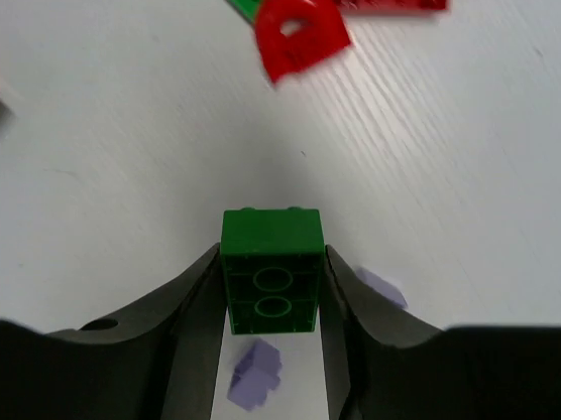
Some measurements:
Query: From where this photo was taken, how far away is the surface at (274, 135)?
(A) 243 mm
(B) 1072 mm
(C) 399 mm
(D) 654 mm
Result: (A) 243 mm
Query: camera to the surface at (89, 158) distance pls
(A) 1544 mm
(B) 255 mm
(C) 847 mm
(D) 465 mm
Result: (B) 255 mm
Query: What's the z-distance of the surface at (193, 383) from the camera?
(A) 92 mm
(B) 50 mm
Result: (A) 92 mm
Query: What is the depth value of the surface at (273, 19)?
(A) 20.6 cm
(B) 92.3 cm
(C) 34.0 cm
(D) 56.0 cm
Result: (A) 20.6 cm
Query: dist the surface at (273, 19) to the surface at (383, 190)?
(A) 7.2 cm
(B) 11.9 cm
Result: (B) 11.9 cm
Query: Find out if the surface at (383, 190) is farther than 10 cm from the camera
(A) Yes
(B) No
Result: (A) Yes
